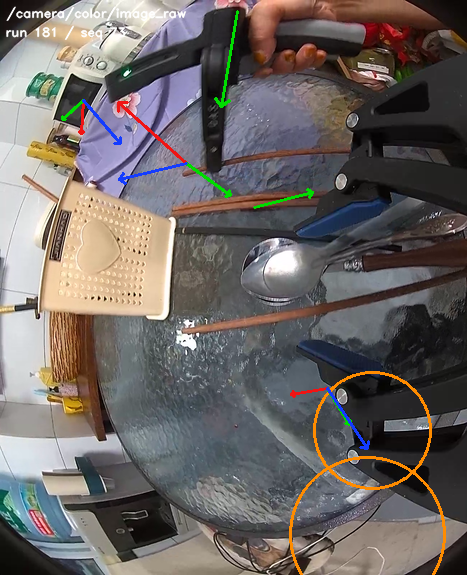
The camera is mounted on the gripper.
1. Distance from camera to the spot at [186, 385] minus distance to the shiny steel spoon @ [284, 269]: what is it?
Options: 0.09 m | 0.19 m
0.09 m
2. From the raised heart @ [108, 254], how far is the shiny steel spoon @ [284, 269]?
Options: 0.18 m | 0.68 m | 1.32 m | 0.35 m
0.18 m
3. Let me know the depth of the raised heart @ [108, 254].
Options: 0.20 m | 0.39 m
0.20 m
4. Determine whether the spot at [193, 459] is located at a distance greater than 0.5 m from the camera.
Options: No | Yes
No
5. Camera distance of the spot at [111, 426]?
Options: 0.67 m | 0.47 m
0.67 m
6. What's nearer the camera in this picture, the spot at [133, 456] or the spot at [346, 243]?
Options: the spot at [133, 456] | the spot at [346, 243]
the spot at [346, 243]
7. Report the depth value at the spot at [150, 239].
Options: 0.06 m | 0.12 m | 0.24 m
0.24 m
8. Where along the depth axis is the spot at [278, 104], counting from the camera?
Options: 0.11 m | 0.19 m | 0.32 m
0.19 m
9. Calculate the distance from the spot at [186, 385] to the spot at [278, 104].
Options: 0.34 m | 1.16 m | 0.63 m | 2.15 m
0.34 m
